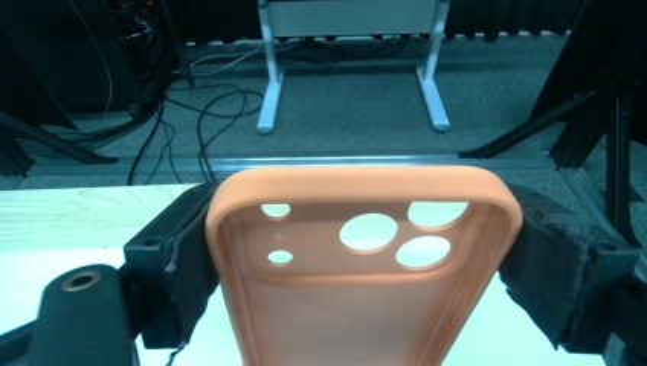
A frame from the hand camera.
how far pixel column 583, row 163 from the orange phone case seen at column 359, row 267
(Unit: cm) 151.2
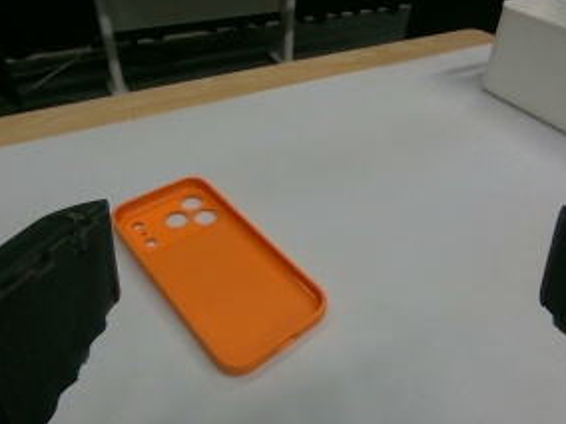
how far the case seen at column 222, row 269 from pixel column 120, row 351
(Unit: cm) 7.6
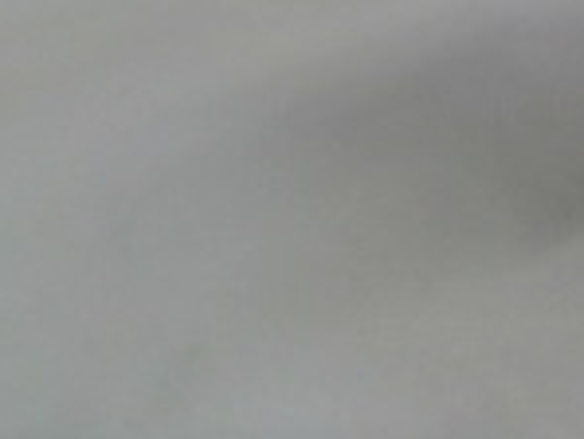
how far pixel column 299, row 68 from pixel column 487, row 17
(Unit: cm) 8.9
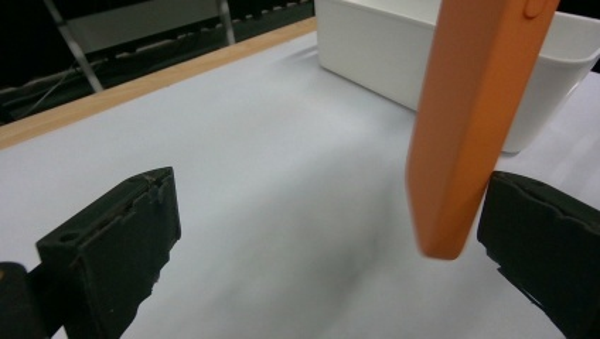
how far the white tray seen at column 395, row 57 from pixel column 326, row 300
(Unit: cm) 24.3
